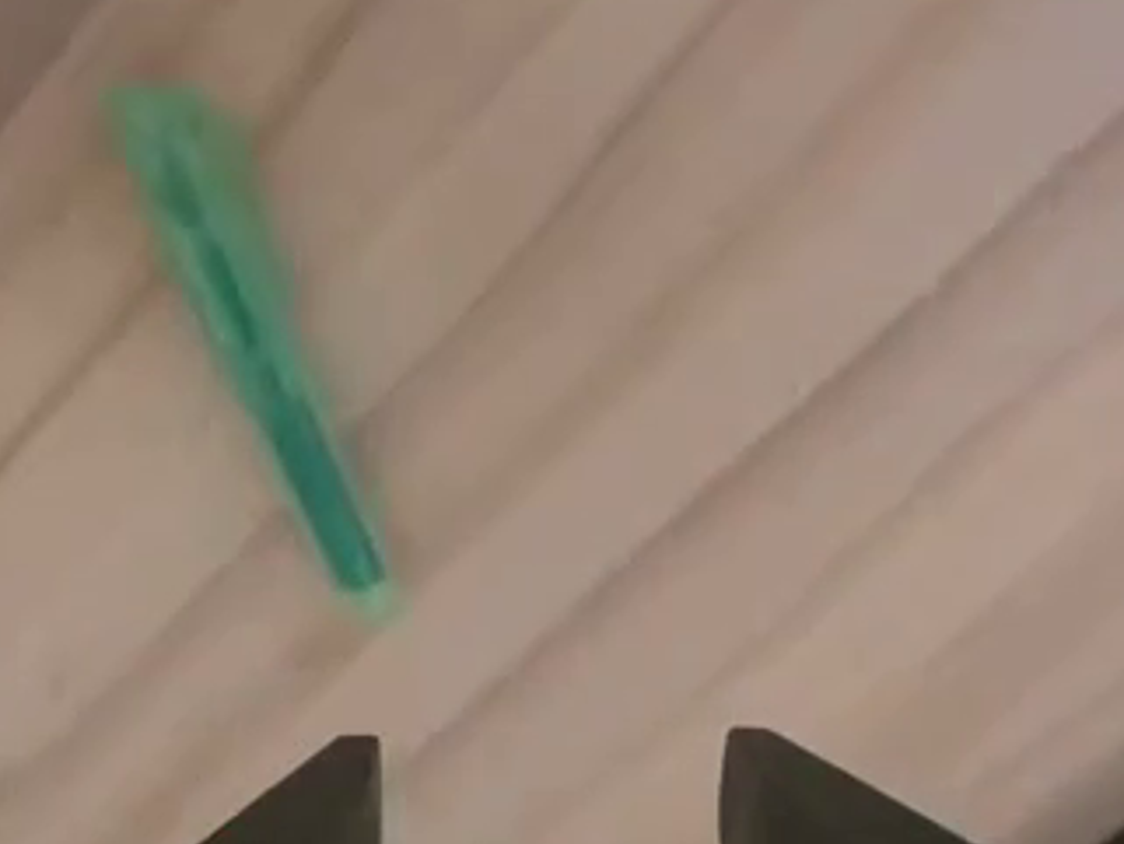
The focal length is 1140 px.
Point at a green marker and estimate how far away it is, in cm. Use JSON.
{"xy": [187, 152], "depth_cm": 15.9}
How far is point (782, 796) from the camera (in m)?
0.091
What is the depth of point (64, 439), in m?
0.183
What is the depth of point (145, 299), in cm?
17.4
